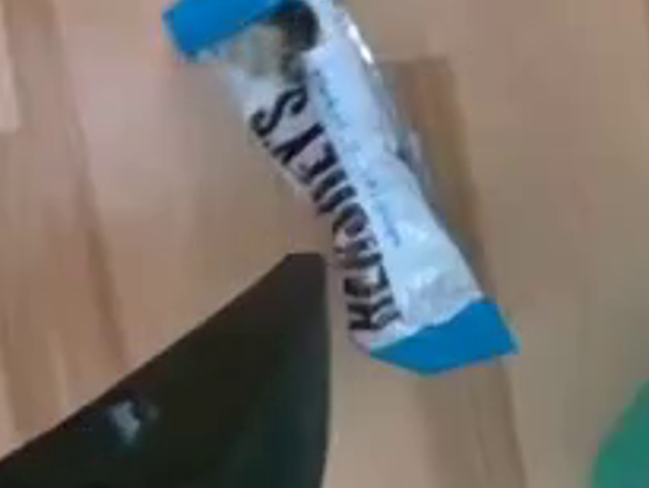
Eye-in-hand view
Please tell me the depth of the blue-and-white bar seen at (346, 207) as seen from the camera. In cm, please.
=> approximately 19.4 centimeters
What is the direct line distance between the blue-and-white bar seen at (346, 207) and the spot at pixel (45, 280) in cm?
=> approximately 6.3 centimeters
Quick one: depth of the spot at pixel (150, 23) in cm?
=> approximately 20.9 centimeters
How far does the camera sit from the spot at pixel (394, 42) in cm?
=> approximately 21.1 centimeters
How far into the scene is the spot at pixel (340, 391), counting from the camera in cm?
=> approximately 21.7 centimeters
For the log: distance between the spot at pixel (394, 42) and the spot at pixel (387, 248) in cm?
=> approximately 4.6 centimeters
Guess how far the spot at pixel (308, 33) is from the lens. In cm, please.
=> approximately 19.8 centimeters
